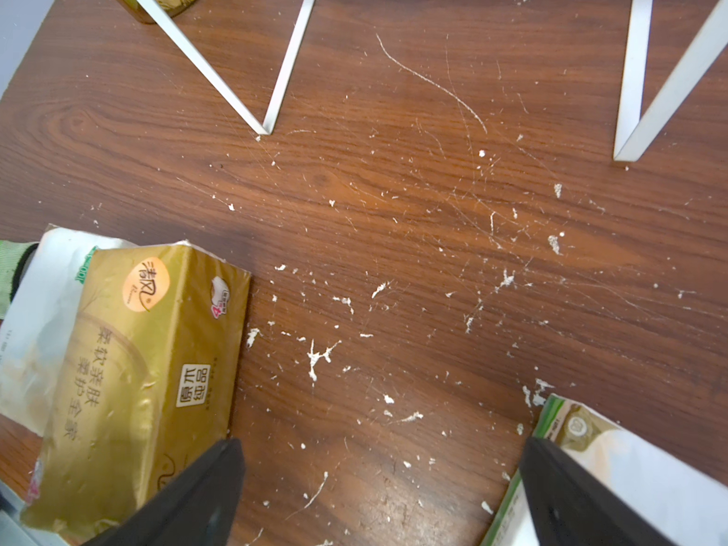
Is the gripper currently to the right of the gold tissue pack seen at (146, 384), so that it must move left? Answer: yes
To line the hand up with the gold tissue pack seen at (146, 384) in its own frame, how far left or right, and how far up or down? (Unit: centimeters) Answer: 13.0 cm left and 4.4 cm down
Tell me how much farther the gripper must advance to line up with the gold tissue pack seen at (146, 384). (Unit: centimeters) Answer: 7.4 cm
